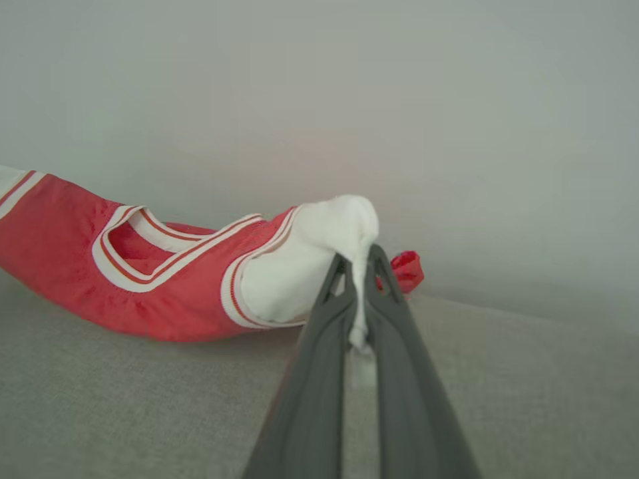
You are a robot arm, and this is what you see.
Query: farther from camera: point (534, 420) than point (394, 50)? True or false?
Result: false
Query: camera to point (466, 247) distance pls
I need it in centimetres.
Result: 40.5 cm
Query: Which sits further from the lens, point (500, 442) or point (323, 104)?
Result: point (323, 104)
